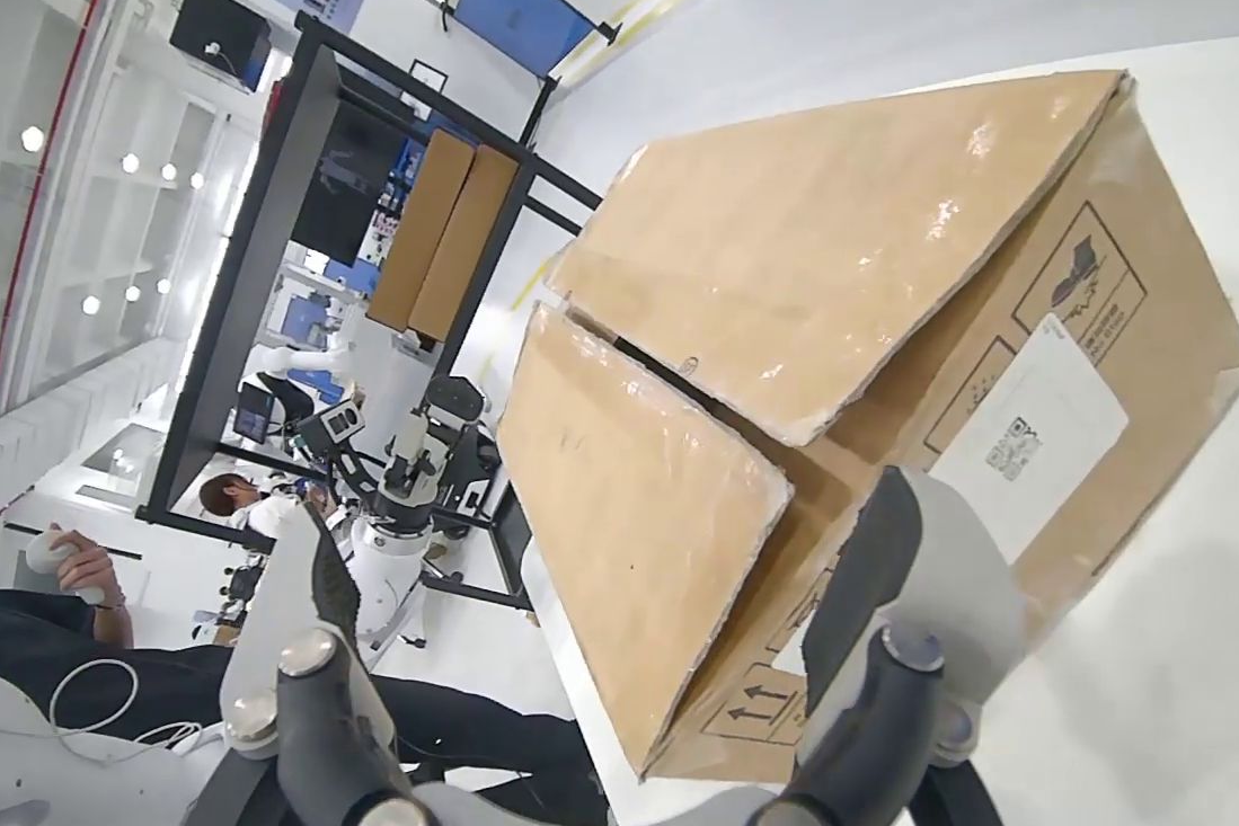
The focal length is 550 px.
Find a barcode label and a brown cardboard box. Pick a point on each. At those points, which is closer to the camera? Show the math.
Barcode label: at (1018, 445), depth ≈ 16.1 cm
Brown cardboard box: at (447, 160), depth ≈ 78.4 cm
Comparison: 16.1 < 78.4
Closer to the camera: barcode label
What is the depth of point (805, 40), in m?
1.649
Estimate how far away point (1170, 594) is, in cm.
19.6
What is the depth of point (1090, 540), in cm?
20.0
